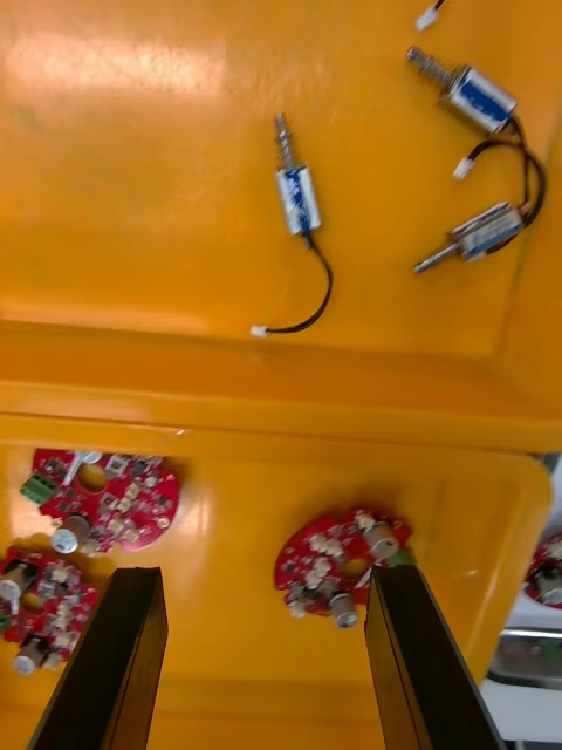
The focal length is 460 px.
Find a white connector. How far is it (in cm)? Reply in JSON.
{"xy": [465, 165], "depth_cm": 21.5}
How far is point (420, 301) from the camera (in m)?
0.245
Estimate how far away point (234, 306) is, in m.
0.245
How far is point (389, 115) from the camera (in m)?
0.214
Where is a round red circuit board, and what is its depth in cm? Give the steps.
Position in the image: (135, 500)
Edges: (48, 499), (177, 508)
Size in the image = √((177 − 48)² + (508 − 499)²) = 129 px
Physical size ≈ 8.0 cm
Distance from the camera = focal length × physical size / size in the image = 460 × 8.0 / 129 = 28.5 cm
